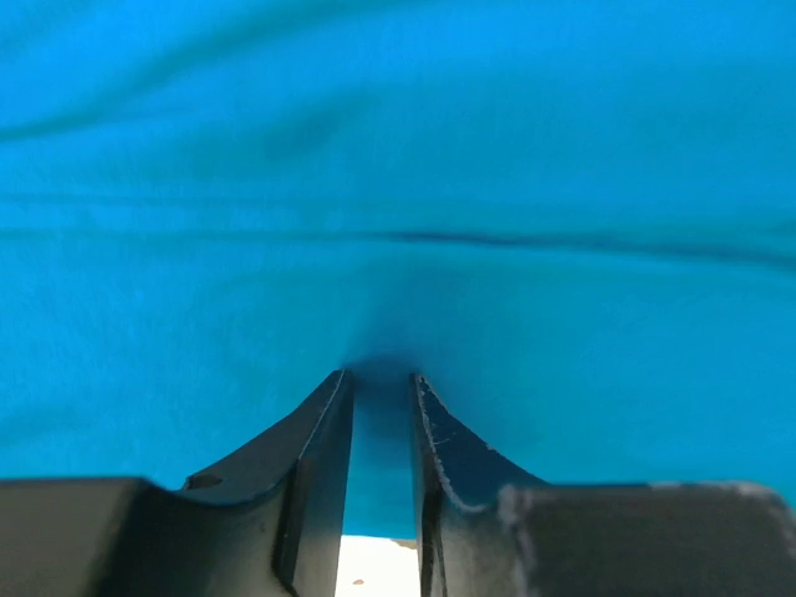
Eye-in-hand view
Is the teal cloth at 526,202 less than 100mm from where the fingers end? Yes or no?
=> yes
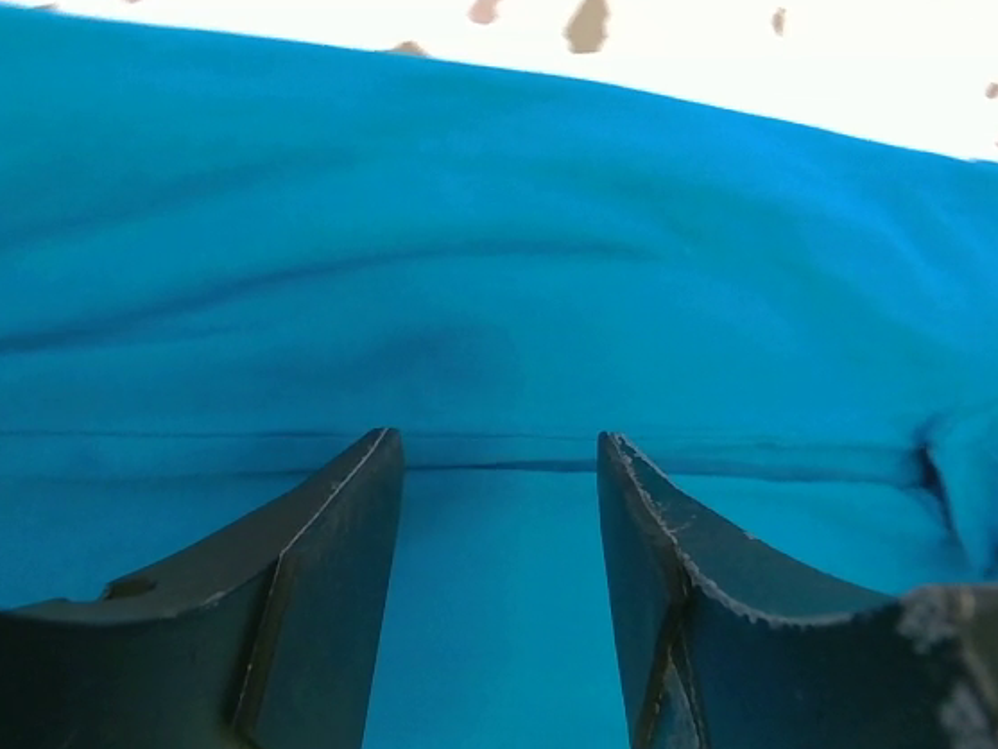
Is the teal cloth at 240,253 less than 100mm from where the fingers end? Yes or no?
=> yes
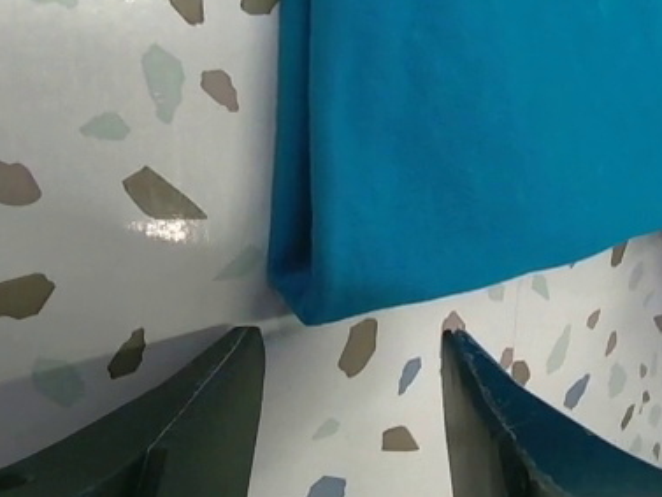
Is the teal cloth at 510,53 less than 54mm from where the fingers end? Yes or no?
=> no
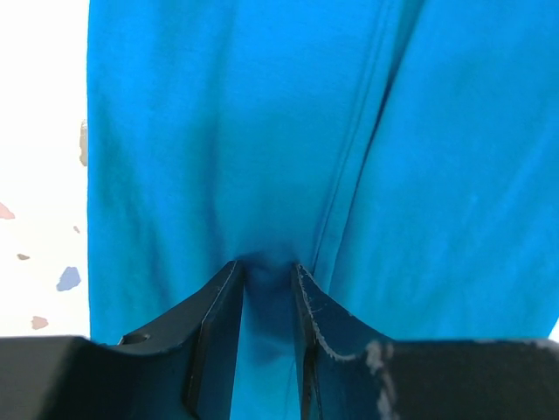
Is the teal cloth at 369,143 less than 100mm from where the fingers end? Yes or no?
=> yes
